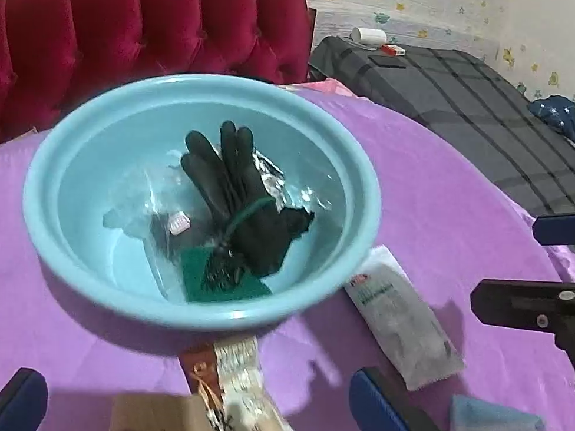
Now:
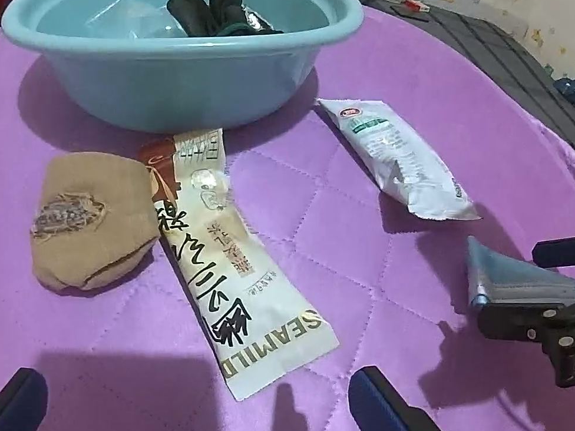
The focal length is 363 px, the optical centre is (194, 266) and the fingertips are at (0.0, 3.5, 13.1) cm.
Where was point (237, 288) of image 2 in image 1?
out of view
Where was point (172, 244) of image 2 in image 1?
out of view
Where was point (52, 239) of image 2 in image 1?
out of view
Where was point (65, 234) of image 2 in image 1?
out of view
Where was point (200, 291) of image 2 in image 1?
out of view
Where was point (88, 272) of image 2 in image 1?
out of view
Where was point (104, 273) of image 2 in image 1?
out of view
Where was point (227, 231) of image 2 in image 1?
out of view
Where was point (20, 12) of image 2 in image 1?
[38, 192]
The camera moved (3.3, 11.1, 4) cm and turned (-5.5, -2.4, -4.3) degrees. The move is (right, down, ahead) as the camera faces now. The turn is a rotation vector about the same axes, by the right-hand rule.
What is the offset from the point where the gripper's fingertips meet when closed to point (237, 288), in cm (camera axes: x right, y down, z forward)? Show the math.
Match in image 1: out of view, so can't triangulate
Depth ≈ 17.0 cm
Right of the camera = (x − centre x) × depth ÷ focal length = (237 − 194) × 17.0 ÷ 363 = 2.0 cm
Down from the camera = (y − centre y) × depth ÷ focal length = (288 − 266) × 17.0 ÷ 363 = 1.0 cm
From the fingertips = (right, down, depth) − fingertips = (2.0, 1.0, 17.0) − (0.0, 3.5, 13.1) = (2.0, -2.5, 3.9) cm
Is that point where the fingertips would close? no
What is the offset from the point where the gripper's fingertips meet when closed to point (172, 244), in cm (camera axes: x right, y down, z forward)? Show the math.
Match in image 1: out of view, so can't triangulate
Depth ≈ 18.7 cm
Right of the camera = (x − centre x) × depth ÷ focal length = (172 − 194) × 18.7 ÷ 363 = -1.1 cm
Down from the camera = (y − centre y) × depth ÷ focal length = (244 − 266) × 18.7 ÷ 363 = -1.1 cm
From the fingertips = (right, down, depth) − fingertips = (-1.1, -1.1, 18.7) − (0.0, 3.5, 13.1) = (-1.1, -4.6, 5.6) cm
Is that point where the fingertips would close? no
